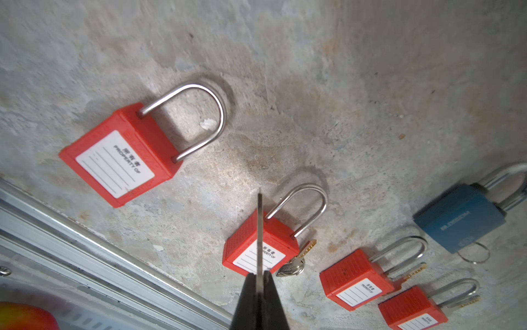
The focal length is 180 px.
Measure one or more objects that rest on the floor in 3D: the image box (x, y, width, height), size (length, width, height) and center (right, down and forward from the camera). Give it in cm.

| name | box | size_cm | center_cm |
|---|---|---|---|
| red padlock | [59, 82, 167, 126] | [8.1, 3.7, 1.9] | [-6.1, -1.2, 10.1] |

